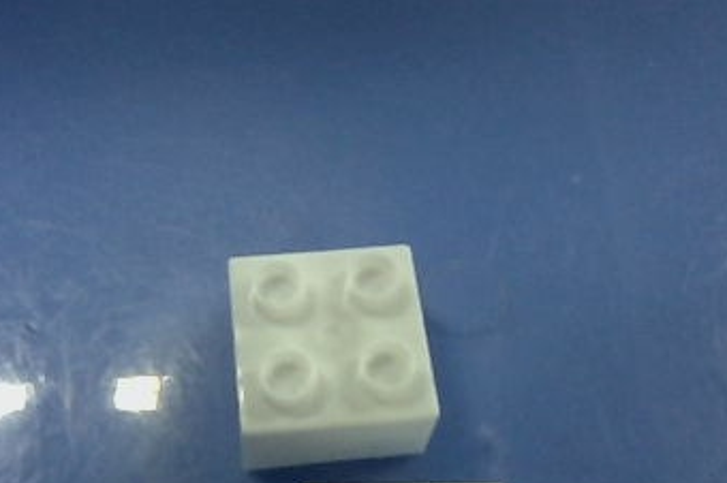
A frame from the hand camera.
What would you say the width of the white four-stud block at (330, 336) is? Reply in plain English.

Edge to edge, the white four-stud block at (330, 336) spans 31 mm.

